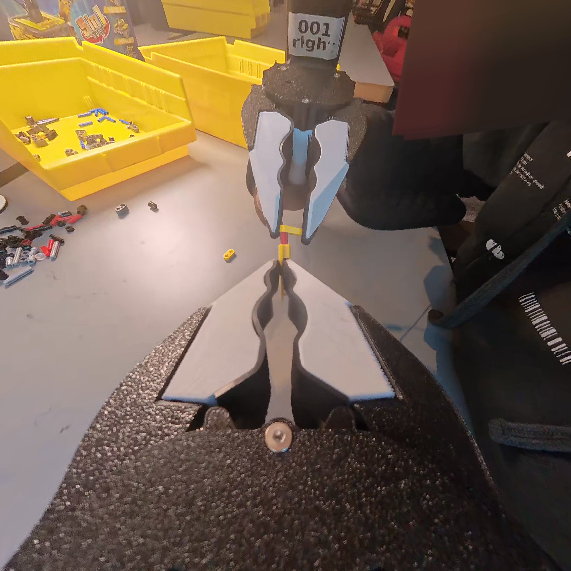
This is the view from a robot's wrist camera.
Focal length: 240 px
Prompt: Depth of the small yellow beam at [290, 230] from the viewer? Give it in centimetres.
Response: 15 cm

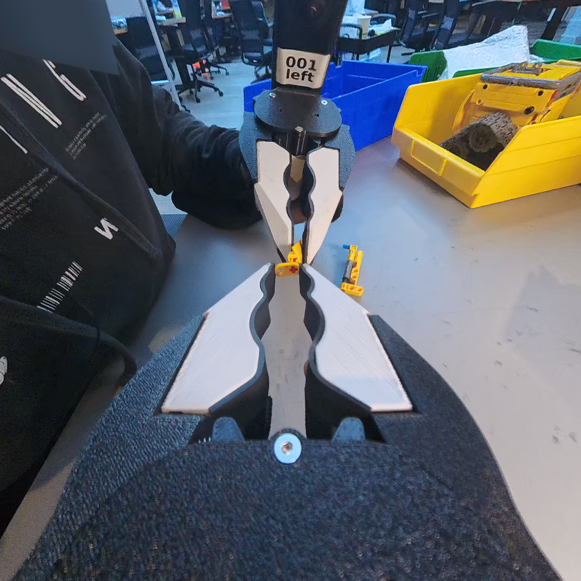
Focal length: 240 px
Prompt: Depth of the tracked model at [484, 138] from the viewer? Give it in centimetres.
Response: 34 cm

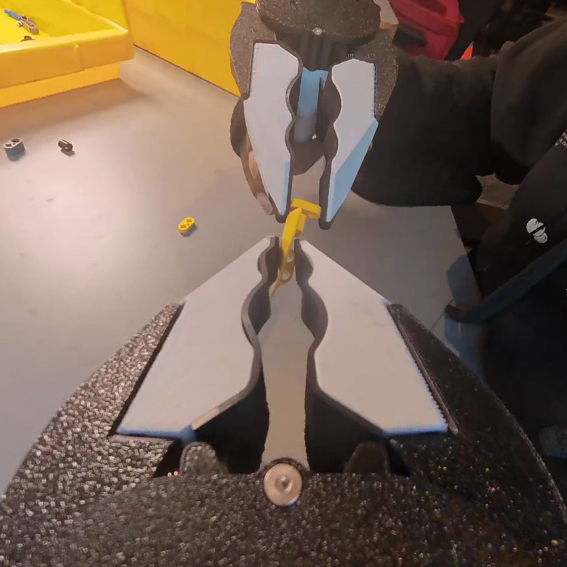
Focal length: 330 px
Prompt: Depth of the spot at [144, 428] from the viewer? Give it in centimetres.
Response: 7 cm

